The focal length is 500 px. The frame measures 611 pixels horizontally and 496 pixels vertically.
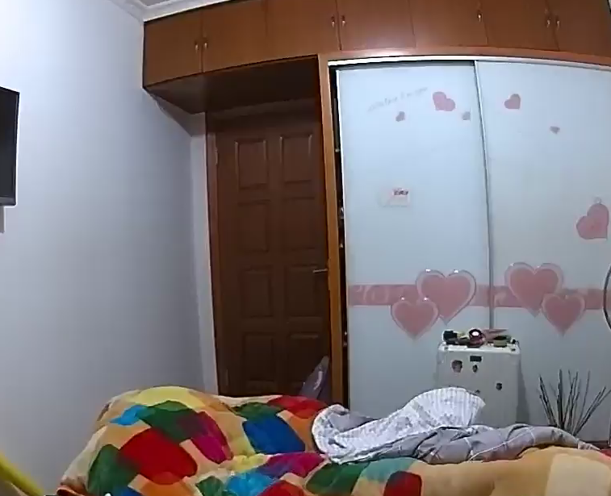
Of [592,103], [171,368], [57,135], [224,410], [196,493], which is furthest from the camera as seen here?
[171,368]

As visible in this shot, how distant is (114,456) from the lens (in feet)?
3.162

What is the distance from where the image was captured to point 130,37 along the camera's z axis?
8.256 ft

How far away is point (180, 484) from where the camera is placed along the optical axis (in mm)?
903

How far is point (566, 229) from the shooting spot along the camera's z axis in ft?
7.024

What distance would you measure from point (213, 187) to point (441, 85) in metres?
1.598

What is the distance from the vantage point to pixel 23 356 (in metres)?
1.617

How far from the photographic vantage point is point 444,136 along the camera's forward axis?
230.6 centimetres

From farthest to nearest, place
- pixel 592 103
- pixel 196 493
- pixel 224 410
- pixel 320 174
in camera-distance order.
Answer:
pixel 320 174
pixel 592 103
pixel 224 410
pixel 196 493

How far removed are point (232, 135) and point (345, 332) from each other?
156.0 cm

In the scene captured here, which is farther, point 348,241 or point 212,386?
point 212,386

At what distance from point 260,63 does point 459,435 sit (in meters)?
2.129

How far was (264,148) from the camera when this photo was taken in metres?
3.149

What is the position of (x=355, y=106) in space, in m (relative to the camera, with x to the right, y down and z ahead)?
(0.247, -0.715, 2.417)

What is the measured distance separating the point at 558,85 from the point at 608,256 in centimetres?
86.0

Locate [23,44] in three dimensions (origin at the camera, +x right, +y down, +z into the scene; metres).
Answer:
(-1.102, -0.899, 1.689)

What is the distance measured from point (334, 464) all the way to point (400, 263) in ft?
4.678

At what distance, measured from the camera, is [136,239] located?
2537 millimetres

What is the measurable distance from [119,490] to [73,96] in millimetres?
1811

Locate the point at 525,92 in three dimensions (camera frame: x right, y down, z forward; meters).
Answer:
(1.059, -0.812, 2.208)

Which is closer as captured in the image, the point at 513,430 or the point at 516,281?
the point at 513,430

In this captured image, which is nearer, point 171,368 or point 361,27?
point 361,27

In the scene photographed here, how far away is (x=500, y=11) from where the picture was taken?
7.278 feet
